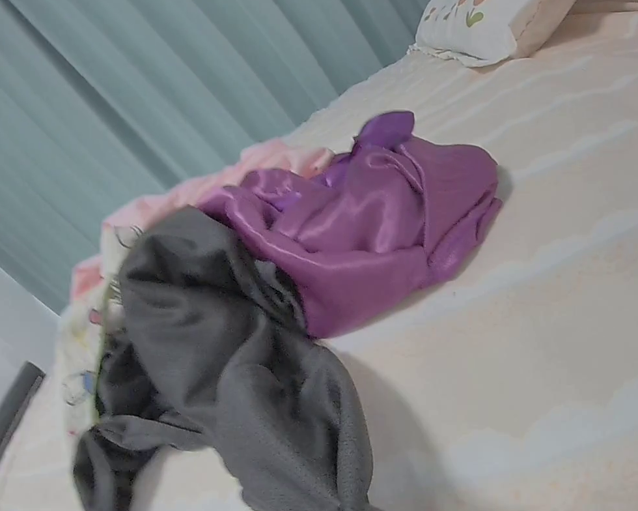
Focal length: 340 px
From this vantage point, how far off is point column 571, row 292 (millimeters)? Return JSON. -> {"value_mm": 112}
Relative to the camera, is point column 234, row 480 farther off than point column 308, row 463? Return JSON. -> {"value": true}
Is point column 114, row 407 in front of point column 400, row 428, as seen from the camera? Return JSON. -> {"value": false}
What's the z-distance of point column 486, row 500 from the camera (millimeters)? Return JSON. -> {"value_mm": 77}
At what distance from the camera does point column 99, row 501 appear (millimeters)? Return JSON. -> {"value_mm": 160}
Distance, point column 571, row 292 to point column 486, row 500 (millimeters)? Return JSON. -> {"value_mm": 86}
